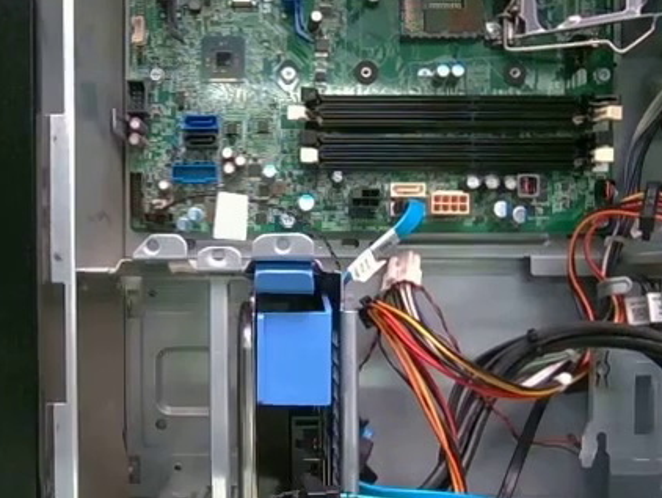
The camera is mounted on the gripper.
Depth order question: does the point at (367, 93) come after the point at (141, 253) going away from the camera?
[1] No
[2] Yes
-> [2] Yes
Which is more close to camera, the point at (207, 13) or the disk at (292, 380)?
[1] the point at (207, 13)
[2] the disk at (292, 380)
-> [2] the disk at (292, 380)
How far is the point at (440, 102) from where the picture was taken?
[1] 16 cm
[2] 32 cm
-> [2] 32 cm
